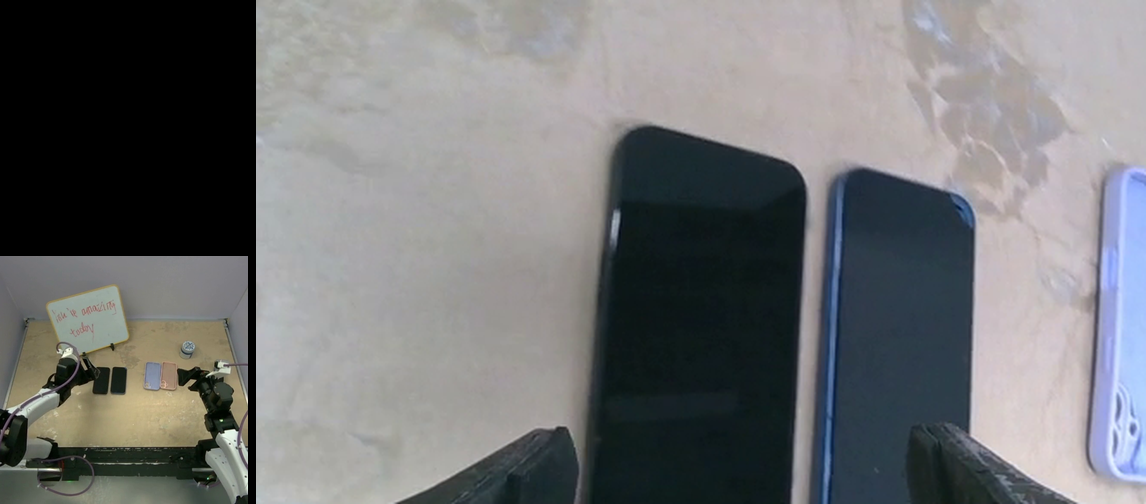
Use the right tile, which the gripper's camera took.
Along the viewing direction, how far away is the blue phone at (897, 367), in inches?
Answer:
10.5
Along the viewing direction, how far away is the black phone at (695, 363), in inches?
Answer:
9.2
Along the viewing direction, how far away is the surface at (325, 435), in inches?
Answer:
7.7
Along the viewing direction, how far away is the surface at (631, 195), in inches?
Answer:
9.2
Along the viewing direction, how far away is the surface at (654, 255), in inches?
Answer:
9.2
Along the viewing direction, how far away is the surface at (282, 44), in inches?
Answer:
8.1
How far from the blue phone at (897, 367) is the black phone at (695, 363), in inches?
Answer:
3.2
